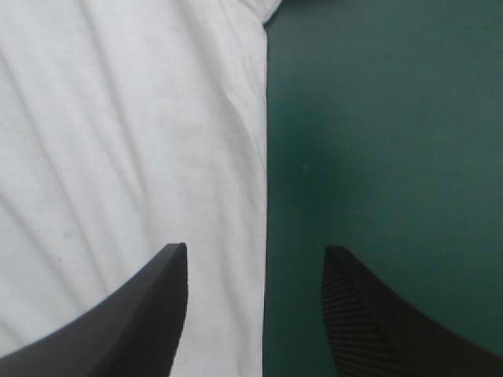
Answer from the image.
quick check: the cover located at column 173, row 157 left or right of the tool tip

left

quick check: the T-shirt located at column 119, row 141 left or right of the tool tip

left

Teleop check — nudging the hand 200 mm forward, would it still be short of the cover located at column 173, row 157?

No.

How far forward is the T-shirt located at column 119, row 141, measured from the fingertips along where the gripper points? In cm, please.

10.8

